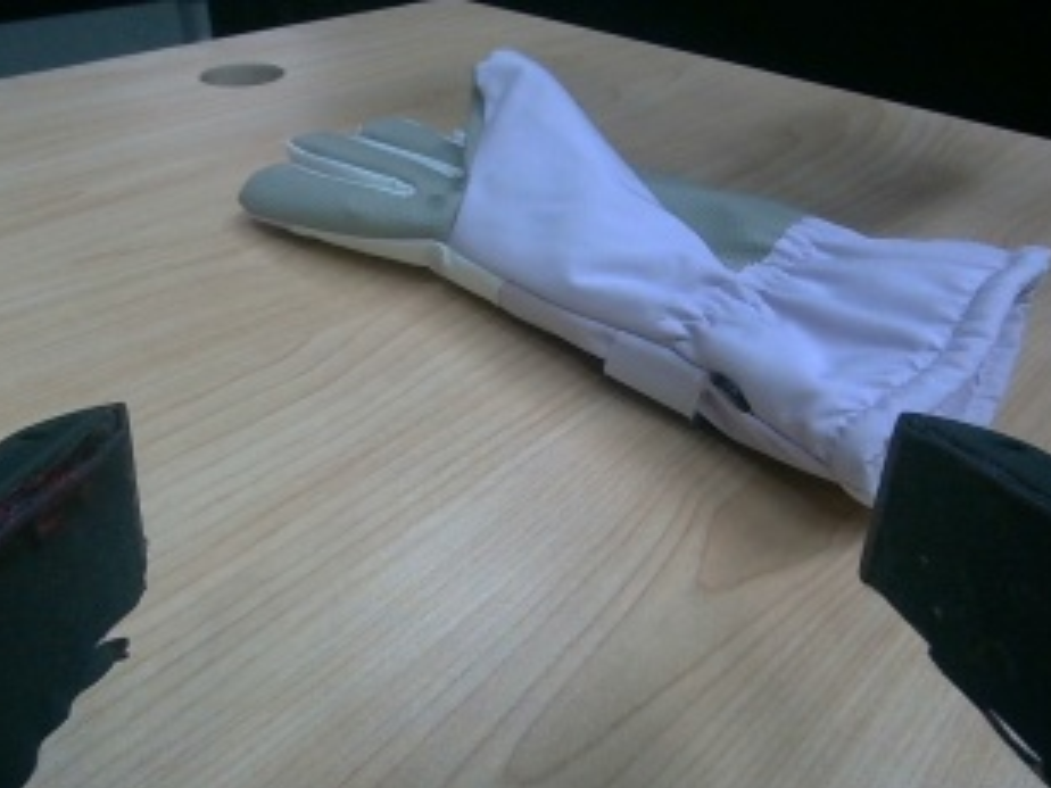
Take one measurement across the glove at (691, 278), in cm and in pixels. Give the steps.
Real size ≈ 24.1 cm
Endpoints: (309, 137), (1001, 392)
Size in pixels = √((1001 - 309)² + (392 - 137)²) = 737 px
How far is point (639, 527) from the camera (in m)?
0.17
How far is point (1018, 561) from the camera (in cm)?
6.9
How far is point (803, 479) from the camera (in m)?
0.18
